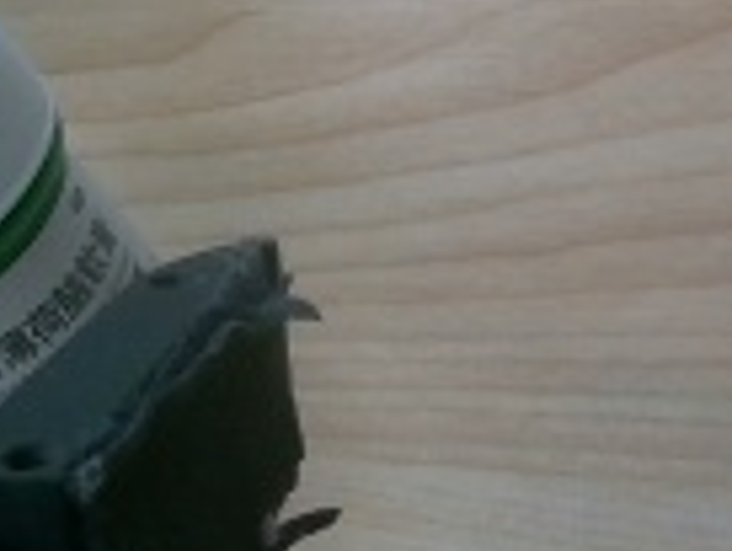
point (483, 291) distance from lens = 6.1 inches
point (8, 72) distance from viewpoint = 5.2 inches
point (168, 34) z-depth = 8.8 inches
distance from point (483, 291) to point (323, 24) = 2.9 inches
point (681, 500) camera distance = 4.9 inches
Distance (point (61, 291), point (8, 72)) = 1.0 inches
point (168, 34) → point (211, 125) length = 1.2 inches
